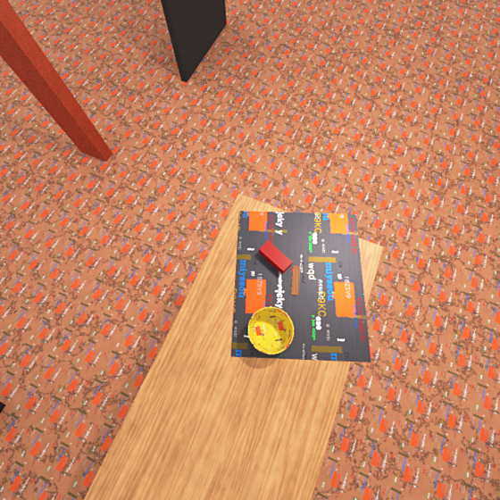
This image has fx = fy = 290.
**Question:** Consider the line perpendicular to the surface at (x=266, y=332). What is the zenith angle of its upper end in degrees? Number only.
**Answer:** 0

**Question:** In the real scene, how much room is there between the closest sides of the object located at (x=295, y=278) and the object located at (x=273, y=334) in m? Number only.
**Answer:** 0.08

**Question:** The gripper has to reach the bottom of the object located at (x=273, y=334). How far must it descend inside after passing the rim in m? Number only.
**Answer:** 0.06

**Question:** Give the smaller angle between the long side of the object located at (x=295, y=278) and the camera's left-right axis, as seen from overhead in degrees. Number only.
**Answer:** 83

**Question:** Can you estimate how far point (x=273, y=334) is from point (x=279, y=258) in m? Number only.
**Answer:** 0.23

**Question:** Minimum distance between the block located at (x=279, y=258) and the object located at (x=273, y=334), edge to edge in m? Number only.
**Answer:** 0.12

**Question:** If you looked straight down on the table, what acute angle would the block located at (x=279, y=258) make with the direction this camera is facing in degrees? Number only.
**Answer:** 45

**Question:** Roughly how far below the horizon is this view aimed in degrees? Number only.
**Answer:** 70

